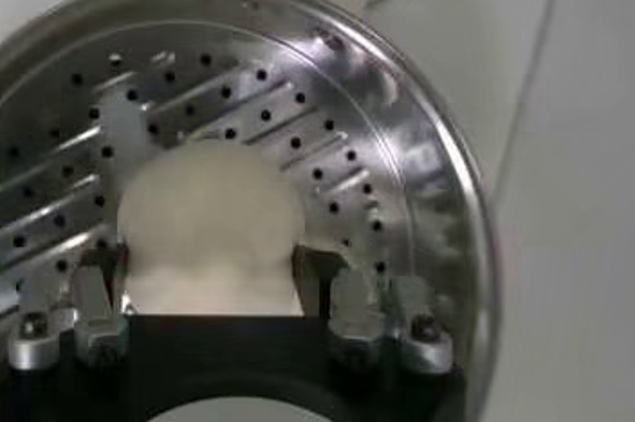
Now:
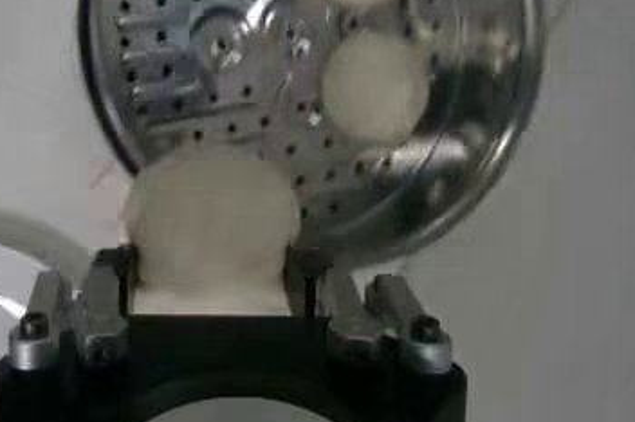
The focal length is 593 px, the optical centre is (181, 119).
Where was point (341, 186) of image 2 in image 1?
hidden
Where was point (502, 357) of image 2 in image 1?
out of view
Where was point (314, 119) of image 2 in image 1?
hidden
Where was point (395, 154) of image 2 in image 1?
hidden
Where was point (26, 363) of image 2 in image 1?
on the gripper
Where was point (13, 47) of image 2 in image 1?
out of view
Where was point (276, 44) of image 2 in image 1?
hidden
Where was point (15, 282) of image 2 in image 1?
out of view
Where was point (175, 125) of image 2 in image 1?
out of view
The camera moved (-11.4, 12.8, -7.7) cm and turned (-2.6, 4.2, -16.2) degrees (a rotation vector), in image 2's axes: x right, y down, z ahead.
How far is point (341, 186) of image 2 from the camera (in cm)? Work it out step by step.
Match in image 1: hidden, so can't triangulate
Depth: about 42.8 cm
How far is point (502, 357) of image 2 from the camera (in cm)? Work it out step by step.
Match in image 1: out of view, so can't triangulate
Depth: about 63.2 cm
